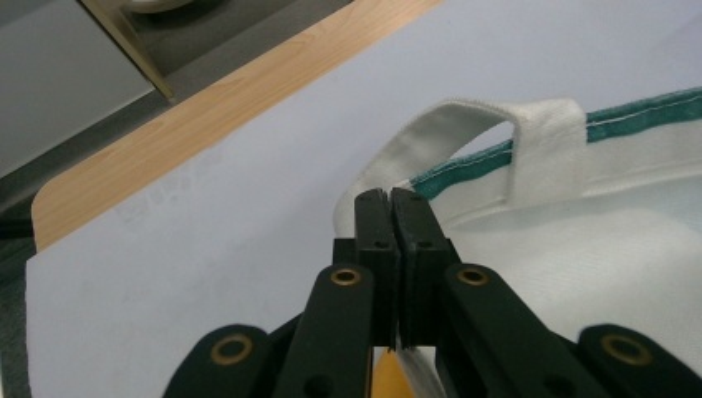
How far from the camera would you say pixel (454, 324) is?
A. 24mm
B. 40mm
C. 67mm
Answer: C
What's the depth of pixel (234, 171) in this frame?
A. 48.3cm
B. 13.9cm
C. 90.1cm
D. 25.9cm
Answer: D
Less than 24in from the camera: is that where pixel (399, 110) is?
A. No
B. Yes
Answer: B
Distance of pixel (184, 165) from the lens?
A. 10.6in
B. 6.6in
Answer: A
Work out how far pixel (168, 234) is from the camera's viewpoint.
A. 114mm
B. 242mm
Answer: B
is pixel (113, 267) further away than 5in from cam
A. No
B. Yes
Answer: B
